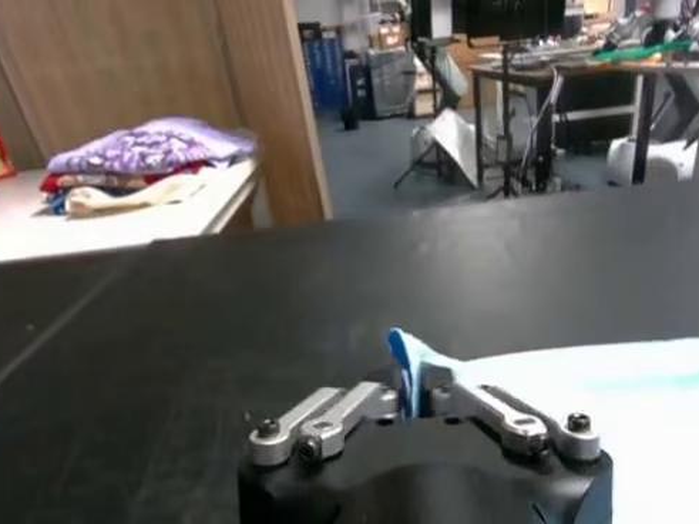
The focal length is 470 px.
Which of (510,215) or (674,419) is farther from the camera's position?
(510,215)

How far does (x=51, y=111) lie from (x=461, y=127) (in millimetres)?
2631

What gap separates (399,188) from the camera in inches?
131.71

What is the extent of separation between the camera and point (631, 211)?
424 mm

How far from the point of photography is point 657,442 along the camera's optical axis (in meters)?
0.196

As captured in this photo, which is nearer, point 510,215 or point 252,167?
point 510,215

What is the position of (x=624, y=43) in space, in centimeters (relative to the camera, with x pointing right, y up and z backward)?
(158.7, 126.2, -255.4)

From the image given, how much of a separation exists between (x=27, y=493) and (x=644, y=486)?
0.282 m

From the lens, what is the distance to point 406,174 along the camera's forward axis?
349.7cm

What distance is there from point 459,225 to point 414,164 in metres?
3.229

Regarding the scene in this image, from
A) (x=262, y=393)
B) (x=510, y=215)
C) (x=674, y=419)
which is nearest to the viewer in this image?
(x=674, y=419)

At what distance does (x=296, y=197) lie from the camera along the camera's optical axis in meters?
1.033

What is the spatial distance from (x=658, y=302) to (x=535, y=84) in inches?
76.75

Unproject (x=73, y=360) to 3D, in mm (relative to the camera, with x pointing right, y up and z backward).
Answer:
(-192, -69, -343)

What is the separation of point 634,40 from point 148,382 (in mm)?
3112

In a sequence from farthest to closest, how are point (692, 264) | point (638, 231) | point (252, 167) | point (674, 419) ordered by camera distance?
point (252, 167) → point (638, 231) → point (692, 264) → point (674, 419)

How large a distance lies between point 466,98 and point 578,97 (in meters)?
0.900

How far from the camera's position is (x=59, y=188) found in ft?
2.348

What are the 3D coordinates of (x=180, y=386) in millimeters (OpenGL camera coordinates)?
(-103, -76, -296)

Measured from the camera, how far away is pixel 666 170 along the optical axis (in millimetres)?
2346

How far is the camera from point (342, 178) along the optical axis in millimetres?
3796

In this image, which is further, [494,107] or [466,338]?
[494,107]

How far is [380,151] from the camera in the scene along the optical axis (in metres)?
4.451
